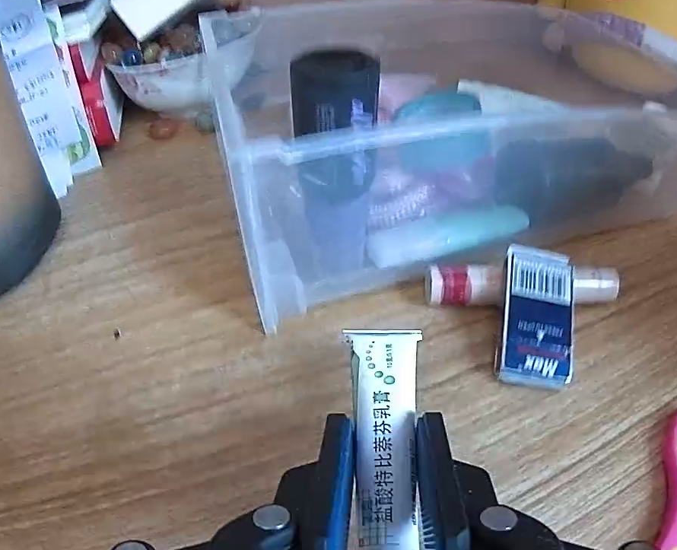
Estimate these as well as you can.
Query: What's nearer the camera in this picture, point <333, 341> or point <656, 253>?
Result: point <333, 341>
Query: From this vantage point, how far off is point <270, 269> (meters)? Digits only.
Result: 0.15
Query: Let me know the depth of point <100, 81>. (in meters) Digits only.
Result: 0.23
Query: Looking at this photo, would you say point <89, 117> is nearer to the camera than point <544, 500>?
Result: no
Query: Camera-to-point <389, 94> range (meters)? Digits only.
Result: 0.25
